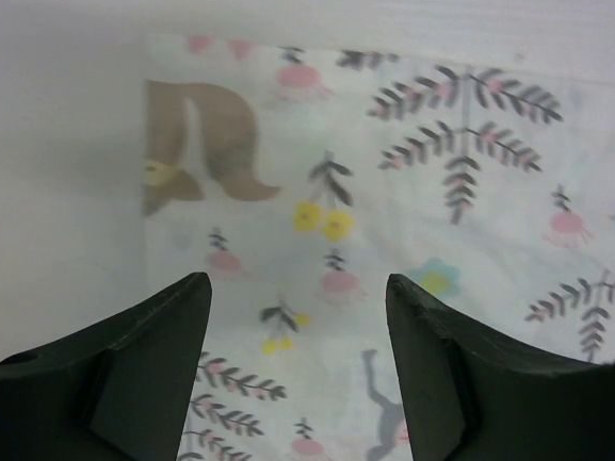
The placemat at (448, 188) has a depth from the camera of 191 mm.
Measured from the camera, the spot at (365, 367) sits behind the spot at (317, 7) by 44 mm.
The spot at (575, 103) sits 180 mm from the camera.
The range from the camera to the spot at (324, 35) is 176 mm.
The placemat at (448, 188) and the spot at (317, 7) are 97 mm apart.
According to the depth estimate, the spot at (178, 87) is 183 mm from the camera.
